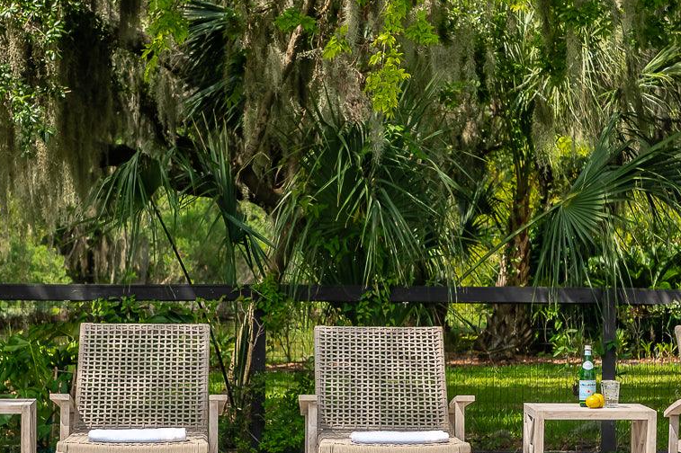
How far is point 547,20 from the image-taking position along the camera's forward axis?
929 cm

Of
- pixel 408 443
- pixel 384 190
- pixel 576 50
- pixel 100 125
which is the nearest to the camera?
pixel 408 443

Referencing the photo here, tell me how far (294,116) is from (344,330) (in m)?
3.63

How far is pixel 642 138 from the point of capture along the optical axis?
955 centimetres

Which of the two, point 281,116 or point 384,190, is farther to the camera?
point 281,116

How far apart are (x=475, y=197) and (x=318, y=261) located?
118 cm

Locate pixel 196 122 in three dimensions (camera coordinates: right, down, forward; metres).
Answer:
(-1.10, -0.80, 10.84)

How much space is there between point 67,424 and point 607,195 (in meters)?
3.21

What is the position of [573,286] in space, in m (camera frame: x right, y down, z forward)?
(1.28, 0.33, 7.71)

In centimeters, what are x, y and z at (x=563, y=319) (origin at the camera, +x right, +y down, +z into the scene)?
(124, 52, 780)

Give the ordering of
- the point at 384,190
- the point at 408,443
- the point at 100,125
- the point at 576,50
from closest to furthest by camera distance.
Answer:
the point at 408,443 → the point at 384,190 → the point at 576,50 → the point at 100,125

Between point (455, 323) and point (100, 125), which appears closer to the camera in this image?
point (455, 323)

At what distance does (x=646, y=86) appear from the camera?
41.8 ft

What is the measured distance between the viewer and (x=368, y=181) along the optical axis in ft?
24.4

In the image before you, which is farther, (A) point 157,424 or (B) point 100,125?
(B) point 100,125

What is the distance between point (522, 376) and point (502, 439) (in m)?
0.46

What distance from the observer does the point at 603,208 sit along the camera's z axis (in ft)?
25.2

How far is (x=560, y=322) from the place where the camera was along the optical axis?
779 centimetres

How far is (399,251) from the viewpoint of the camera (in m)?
7.52

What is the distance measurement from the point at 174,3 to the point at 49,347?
2144 mm

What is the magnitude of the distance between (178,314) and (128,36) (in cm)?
346

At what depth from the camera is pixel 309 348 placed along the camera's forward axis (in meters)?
7.54

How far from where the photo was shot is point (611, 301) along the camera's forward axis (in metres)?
7.60
